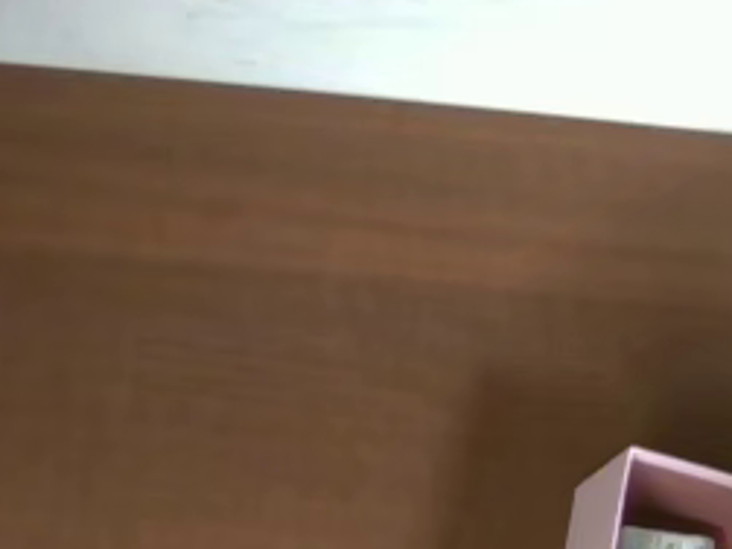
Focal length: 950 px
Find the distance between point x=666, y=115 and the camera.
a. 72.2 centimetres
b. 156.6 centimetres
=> a
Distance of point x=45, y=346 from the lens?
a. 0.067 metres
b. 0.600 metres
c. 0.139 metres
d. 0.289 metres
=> b
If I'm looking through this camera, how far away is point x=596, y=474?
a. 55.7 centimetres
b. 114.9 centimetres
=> a
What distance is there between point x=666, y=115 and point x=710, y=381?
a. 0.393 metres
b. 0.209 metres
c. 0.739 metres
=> b
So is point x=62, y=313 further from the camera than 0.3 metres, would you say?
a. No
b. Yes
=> b
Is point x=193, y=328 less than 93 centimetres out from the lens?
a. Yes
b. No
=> a
